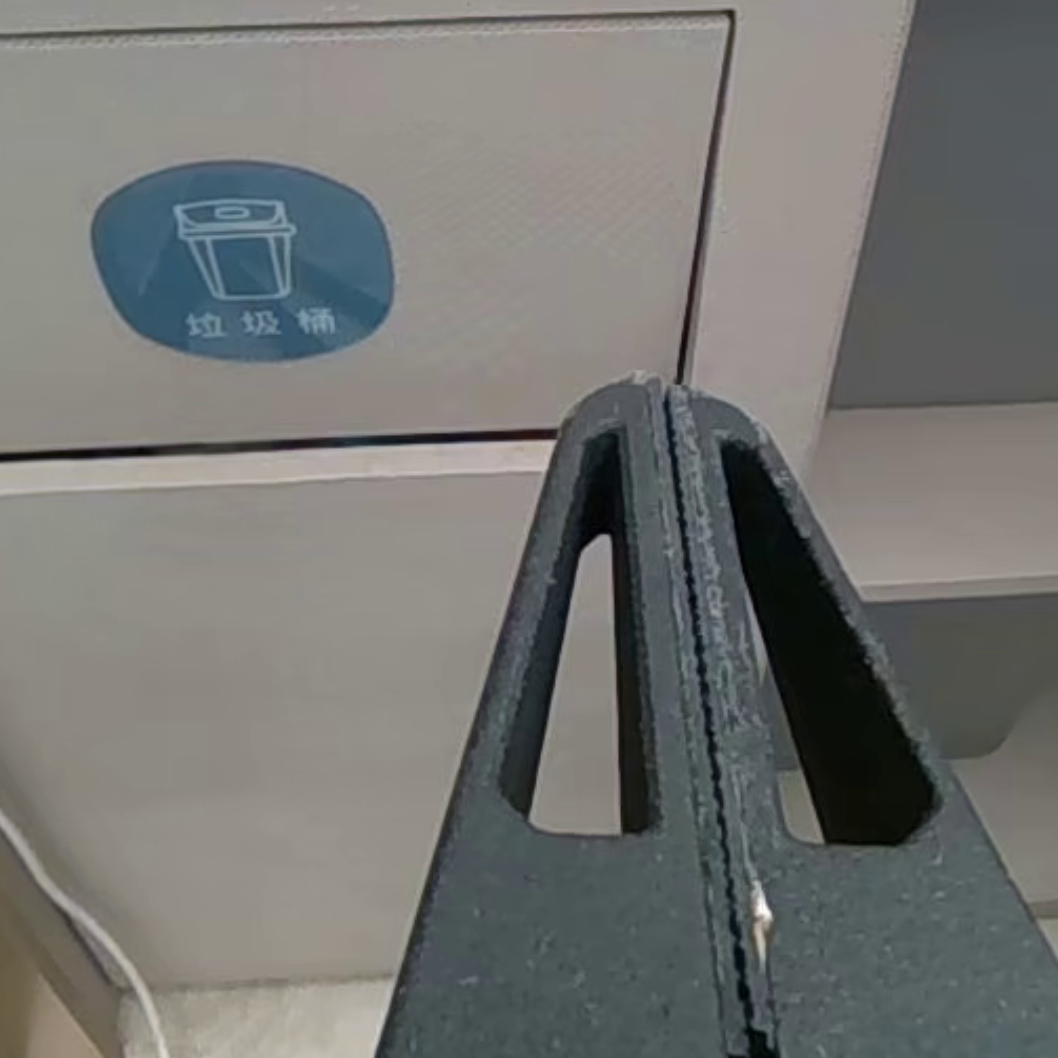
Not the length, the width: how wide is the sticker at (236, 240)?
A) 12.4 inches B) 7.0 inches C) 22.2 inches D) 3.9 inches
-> D)
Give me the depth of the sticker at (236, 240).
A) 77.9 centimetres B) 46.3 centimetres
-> B)
